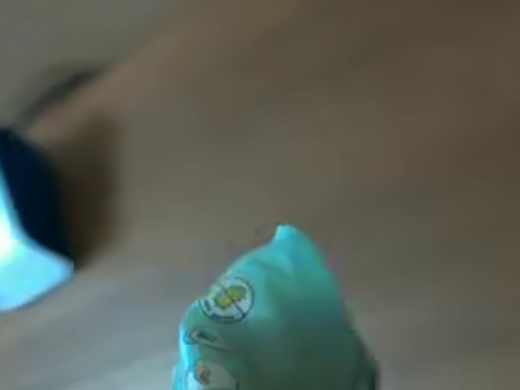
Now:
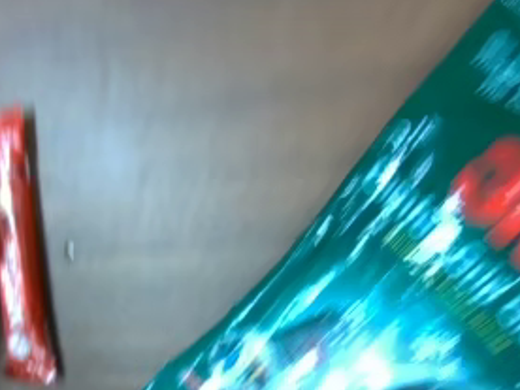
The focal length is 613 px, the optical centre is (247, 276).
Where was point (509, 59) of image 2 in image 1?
out of view
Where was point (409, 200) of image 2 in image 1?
out of view
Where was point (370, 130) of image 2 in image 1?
out of view
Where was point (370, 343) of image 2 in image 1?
out of view
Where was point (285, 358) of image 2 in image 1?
out of view
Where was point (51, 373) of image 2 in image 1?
out of view
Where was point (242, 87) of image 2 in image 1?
out of view
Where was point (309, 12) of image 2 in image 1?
out of view
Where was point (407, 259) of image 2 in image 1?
out of view
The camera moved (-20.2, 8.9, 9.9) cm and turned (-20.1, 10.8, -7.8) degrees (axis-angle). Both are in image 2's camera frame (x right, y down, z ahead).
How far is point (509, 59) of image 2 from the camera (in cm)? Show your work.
Match in image 1: out of view, so can't triangulate
Depth ≈ 23.1 cm
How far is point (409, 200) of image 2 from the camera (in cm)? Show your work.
Match in image 1: out of view, so can't triangulate
Depth ≈ 24.7 cm
